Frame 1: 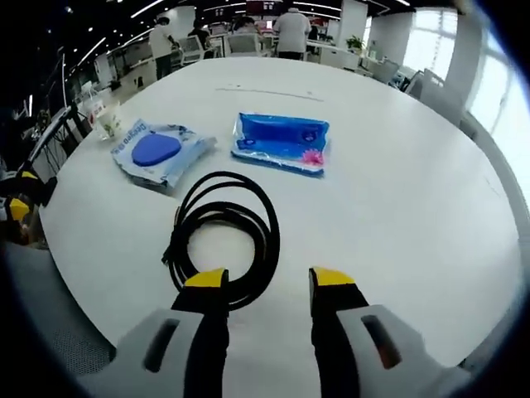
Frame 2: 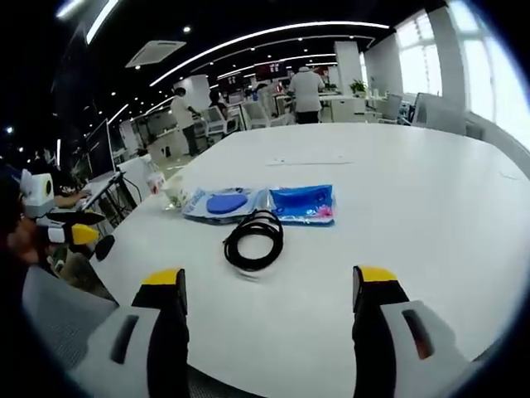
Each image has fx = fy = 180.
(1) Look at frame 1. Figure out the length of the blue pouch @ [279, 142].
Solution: About 5.2 inches.
